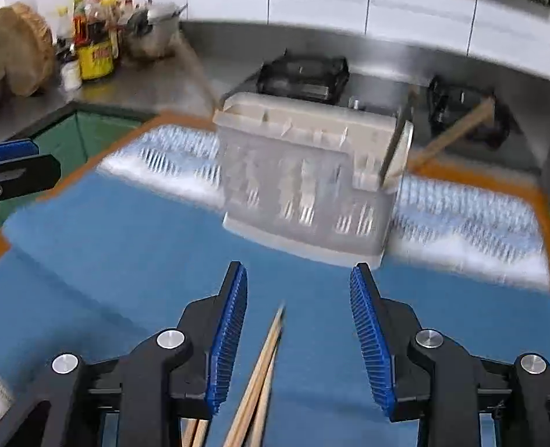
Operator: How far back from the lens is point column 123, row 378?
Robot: 7.0 cm
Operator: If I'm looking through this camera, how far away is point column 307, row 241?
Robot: 39.0 cm
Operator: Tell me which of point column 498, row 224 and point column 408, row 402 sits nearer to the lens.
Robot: Point column 408, row 402
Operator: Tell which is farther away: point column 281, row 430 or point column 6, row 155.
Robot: Point column 281, row 430
